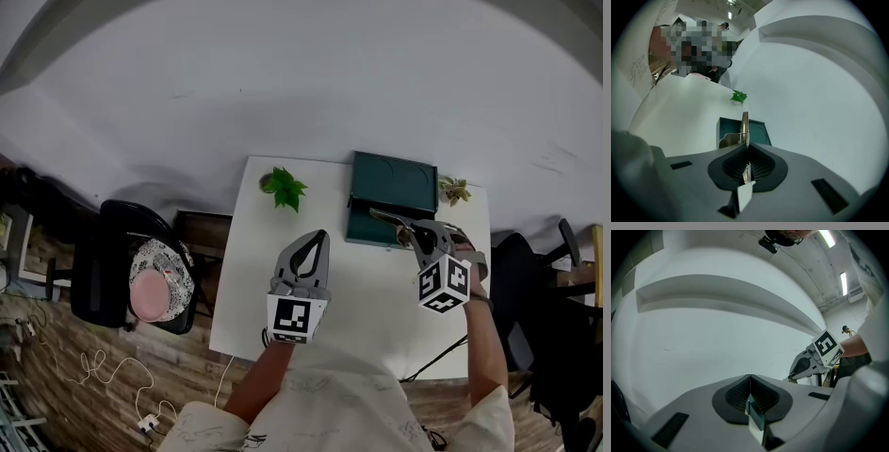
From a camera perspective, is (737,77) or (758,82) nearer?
(758,82)

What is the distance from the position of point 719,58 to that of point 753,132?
293 mm

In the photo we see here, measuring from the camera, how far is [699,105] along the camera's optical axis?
0.27 meters

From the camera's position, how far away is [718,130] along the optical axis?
0.23m

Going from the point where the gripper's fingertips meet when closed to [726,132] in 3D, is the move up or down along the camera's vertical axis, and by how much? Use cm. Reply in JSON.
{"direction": "down", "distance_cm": 4.5}

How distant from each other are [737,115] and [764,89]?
0.26m

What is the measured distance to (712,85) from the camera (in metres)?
0.40

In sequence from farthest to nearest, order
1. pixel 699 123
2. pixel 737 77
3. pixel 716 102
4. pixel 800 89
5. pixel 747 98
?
pixel 737 77
pixel 747 98
pixel 716 102
pixel 800 89
pixel 699 123

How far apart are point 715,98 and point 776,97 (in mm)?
356

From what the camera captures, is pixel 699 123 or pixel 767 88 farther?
pixel 767 88

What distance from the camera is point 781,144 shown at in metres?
0.27

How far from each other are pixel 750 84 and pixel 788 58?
14.90 inches

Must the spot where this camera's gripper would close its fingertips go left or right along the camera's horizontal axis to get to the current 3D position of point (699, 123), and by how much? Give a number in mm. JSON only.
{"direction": "left", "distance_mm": 193}

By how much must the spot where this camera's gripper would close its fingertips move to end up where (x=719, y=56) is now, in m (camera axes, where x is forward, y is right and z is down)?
(0.007, -0.059, -0.172)

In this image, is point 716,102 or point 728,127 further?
point 716,102

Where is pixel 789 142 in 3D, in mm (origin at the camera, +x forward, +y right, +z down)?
(244, 176, 144)

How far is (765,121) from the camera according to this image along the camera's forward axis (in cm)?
37.6

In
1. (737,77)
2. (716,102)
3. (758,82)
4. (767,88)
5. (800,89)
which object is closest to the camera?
(800,89)

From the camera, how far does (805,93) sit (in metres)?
0.24

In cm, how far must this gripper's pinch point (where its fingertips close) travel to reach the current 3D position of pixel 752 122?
21.7

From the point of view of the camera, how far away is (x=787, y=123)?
0.28 m

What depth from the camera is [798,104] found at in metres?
0.25

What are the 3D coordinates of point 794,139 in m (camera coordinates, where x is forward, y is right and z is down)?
(0.232, 0.192, 0.124)

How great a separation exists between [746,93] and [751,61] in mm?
495

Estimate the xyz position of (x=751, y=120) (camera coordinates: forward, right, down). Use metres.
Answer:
(0.316, 0.013, 0.049)

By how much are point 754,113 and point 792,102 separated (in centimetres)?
25.9

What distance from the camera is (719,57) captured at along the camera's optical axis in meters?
0.11
